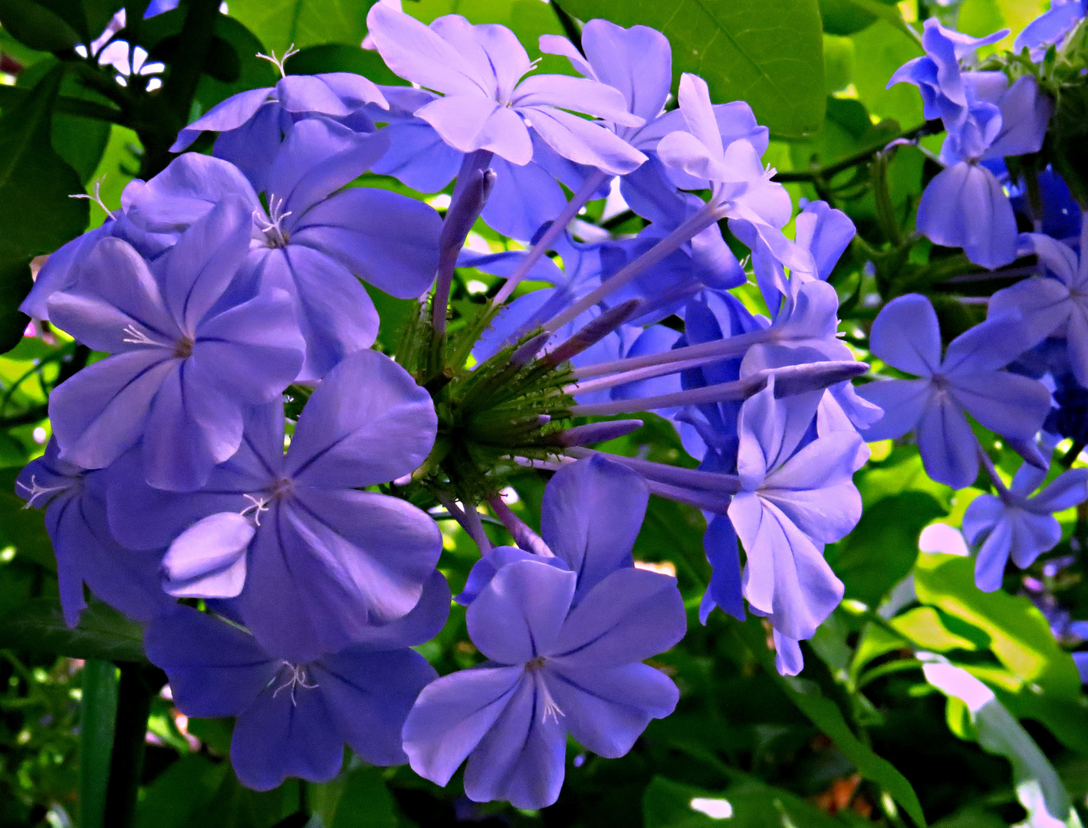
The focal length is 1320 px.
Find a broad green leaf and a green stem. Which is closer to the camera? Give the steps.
Broad green leaf: pixel (833, 724), depth ≈ 14.8 cm
Green stem: pixel (854, 158), depth ≈ 17.2 cm
Depths: 14.8 < 17.2
Closer to the camera: broad green leaf
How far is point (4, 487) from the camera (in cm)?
13.7
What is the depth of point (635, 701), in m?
0.105
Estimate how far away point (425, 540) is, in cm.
9.7
